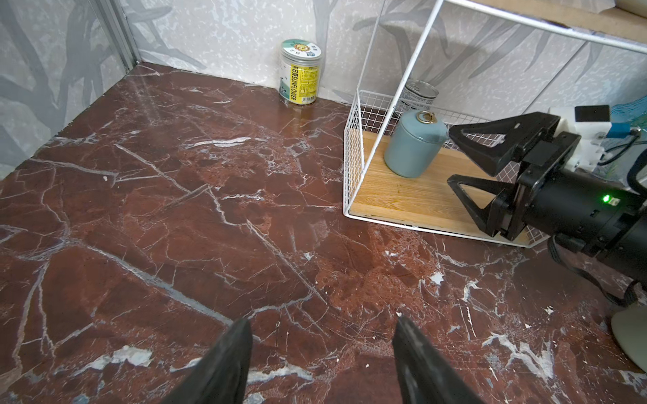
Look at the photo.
If this photo were rotated 180 degrees, which would then sit nearer the bottom edge, the white jar located at (302, 56) or the small blue canister located at (419, 138)?
the white jar
Suppose the frame gets spun around a half turn. Would the white jar located at (302, 56) then be to the right or left of the small blue canister located at (419, 138)?
right
In this photo, which way should my eyes move to go from the small blue canister located at (419, 138) to the white jar located at (302, 56), right or left?
left
If the photo were read like a map with north at the top, which of the small blue canister located at (419, 138) or the white jar located at (302, 56) would be further south?
the small blue canister
